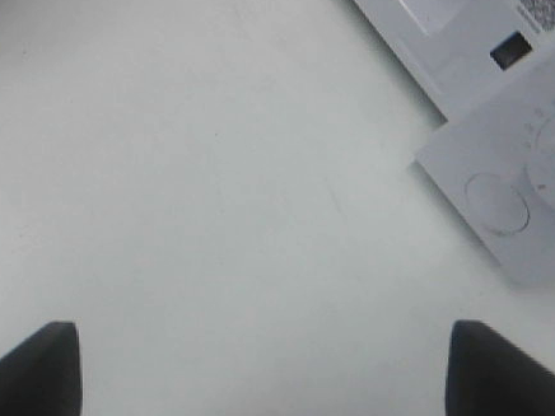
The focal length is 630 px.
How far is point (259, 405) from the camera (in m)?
0.305
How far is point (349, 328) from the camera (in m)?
0.329
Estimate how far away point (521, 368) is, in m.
0.098
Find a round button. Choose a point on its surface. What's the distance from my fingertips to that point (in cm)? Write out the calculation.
Where the fingertips would meet: pixel (267, 365), depth ≈ 12.0 cm
Round button: pixel (499, 206), depth ≈ 32.2 cm
Ahead = object depth − fingertip depth = 32.2 − 12.0 = 20.2 cm
Right of the fingertips ≈ 11.7 cm
Down from the fingertips ≈ -2.8 cm
Straight-line distance = √(ahead² + right² + down²) = √(20.2² + 11.7² + (-2.8)²) = 23.5 cm
